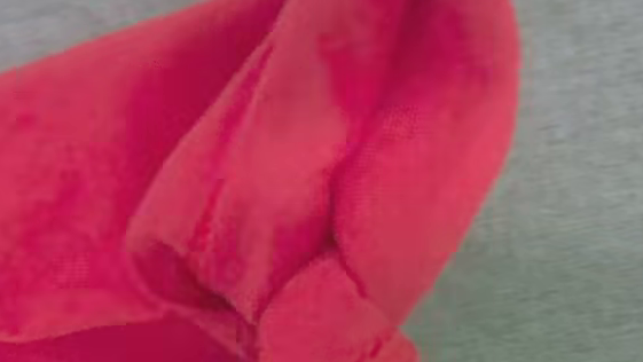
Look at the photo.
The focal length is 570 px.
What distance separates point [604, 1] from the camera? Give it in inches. Around 5.3 in.
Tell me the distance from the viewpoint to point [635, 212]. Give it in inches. Roughly 5.0 in from the viewpoint.
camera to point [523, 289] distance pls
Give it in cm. Its depth is about 12.7 cm.
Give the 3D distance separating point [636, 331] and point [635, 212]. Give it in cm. Estimated: 2.7 cm.
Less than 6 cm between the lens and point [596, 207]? no
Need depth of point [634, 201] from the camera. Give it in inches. I'd estimate 5.0 in.
